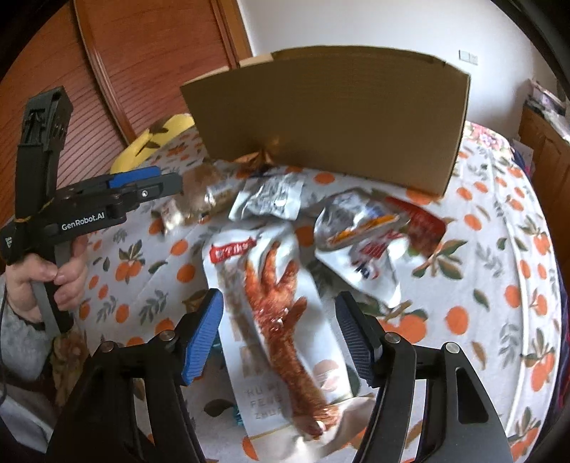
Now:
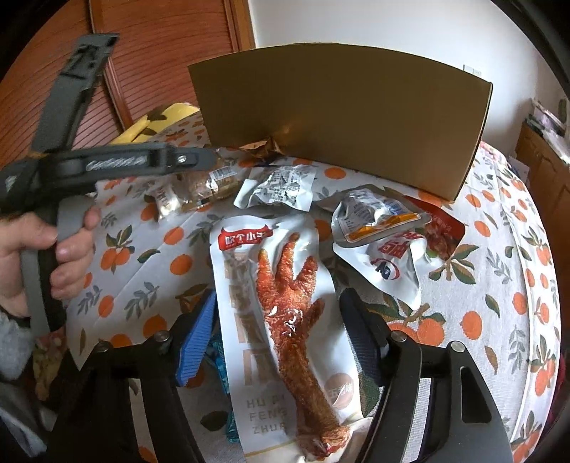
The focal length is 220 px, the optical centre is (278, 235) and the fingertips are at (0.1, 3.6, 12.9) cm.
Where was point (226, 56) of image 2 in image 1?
[215, 74]
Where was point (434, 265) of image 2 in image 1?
[415, 262]
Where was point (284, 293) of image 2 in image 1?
[269, 295]
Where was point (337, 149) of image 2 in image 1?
[324, 156]
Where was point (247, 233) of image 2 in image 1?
[234, 245]
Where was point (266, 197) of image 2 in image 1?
[257, 208]
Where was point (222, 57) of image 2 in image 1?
[211, 76]
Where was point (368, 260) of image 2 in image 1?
[349, 261]
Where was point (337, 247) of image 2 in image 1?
[319, 251]
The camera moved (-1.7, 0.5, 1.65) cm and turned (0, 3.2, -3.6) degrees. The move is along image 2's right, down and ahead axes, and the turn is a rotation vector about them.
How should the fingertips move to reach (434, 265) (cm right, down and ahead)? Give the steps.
Match in image 1: (415, 262)
Lens distortion: too large to triangulate
Estimated depth ≈ 11.6 cm
Right of the camera ≈ 10.1 cm
Down from the camera ≈ 1.9 cm
Offset = (right, down, depth) − fingertips = (10.1, 1.9, 11.6) − (0.1, 3.6, 12.9) = (10.0, -1.7, -1.3) cm
Is that point where the fingertips would close? no
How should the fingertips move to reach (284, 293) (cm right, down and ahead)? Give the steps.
Match in image 1: (269, 295)
Lens distortion: small
Corrected for the turn = (269, 295) rotated by (0, -3.2, 3.6) degrees = (253, 294)
Parallax in x = 253 − 284 = -31 px
Pixels from centre = 253 − 278 = -25 px
Depth = (focal length × move right − pixels from centre × move ahead) / parallax = (220 × (-1.7) − (-25) × 1.65) / (-31) = (-374 − (-41.25)) / (-31) = -332.75 / (-31) = 10.7 cm
Right of the camera = (x − centre x) × depth / focal length = (284 − 278) × 10.7 / 220 = 0.3 cm
Down from the camera = (y − centre y) × depth / focal length = (293 − 235) × 10.7 / 220 = 2.8 cm
Offset = (right, down, depth) − fingertips = (0.3, 2.8, 10.7) − (0.1, 3.6, 12.9) = (0.2, -0.8, -2.2) cm
Is that point where the fingertips would close? maybe
